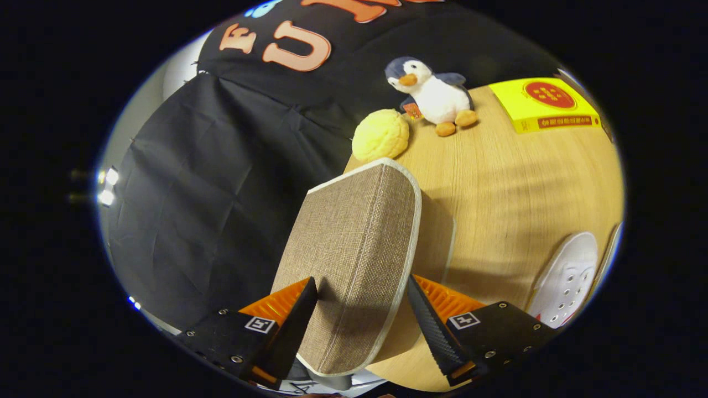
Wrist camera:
Pixel <339, 284> appears at a camera distance of 140mm.
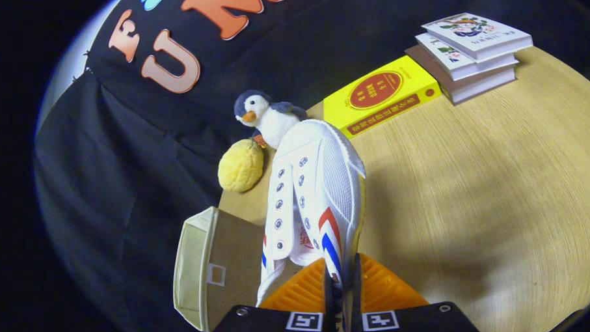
Pixel <362, 112> appears at a camera distance of 412mm.
